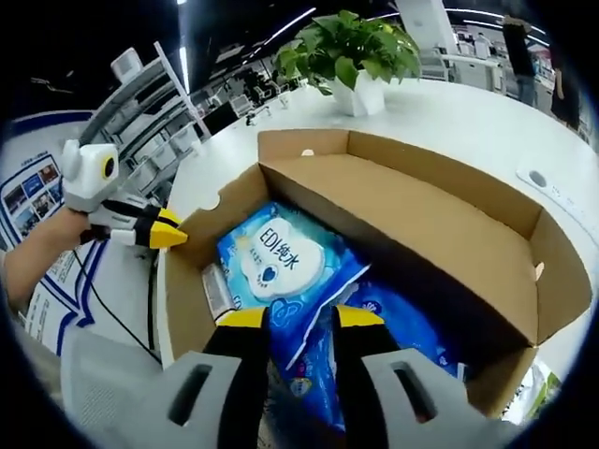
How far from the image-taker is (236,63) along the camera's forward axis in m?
4.32

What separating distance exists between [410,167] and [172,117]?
9.948ft

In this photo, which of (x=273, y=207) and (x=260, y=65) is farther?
(x=260, y=65)

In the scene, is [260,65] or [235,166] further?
[260,65]

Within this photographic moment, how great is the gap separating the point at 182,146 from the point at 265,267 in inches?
85.98

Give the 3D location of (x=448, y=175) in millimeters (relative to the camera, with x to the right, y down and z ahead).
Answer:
(165, -51, 170)

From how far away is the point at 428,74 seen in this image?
1.80m

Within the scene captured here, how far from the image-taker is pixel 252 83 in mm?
4832

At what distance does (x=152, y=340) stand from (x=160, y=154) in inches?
73.37

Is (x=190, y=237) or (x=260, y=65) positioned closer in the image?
(x=190, y=237)

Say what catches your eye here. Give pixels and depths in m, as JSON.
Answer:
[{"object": "pack", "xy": [281, 257], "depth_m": 0.177}]

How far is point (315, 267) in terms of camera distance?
15.0cm

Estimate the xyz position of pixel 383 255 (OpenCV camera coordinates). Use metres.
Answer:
(0.050, 0.021, 0.111)

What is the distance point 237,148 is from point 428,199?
683 millimetres

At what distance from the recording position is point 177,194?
0.64m

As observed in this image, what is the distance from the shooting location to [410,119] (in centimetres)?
35.7

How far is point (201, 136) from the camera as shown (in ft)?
6.32

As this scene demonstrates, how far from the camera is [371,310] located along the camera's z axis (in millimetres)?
111
